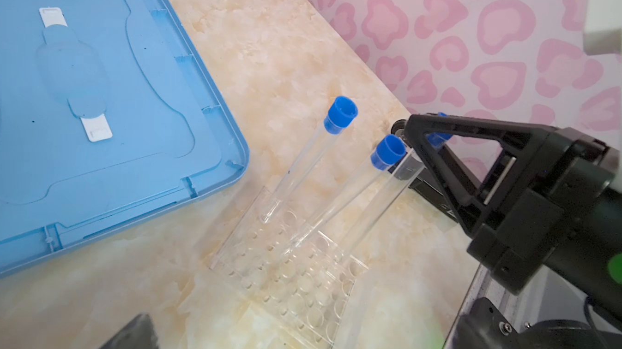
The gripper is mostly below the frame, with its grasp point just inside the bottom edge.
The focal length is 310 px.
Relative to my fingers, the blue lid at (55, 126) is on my left.
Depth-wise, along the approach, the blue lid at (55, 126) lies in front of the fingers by 19.3 centimeters.
